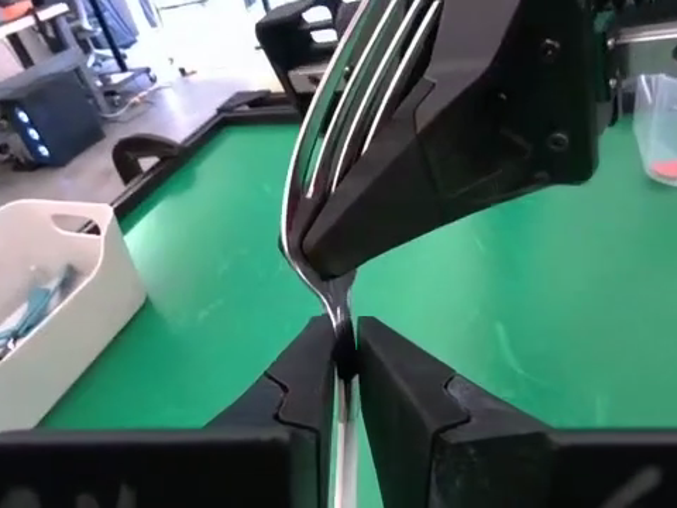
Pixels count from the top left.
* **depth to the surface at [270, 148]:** 549 millimetres
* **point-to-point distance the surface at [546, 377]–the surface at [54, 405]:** 313 millimetres
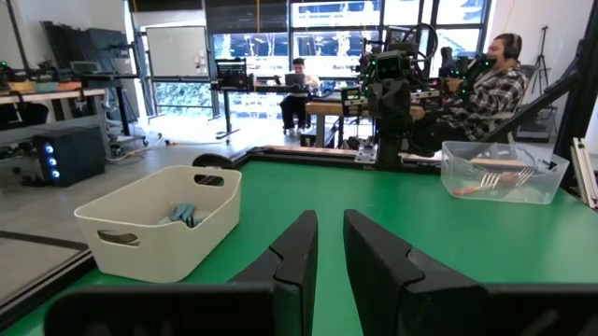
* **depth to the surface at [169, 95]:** 4983 millimetres
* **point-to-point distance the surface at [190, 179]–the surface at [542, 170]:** 674 millimetres
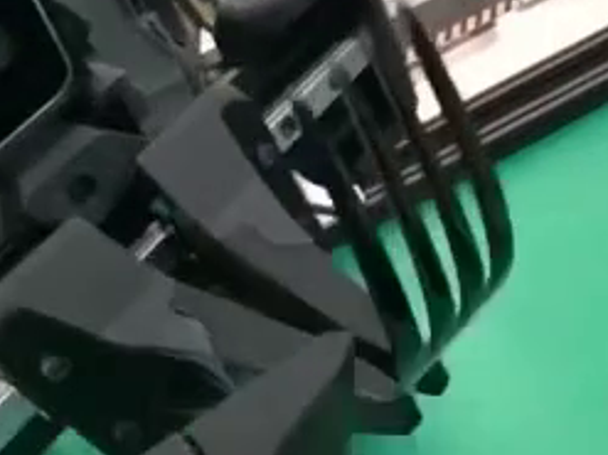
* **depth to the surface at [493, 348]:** 397 millimetres
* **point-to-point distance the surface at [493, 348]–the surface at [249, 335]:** 267 millimetres
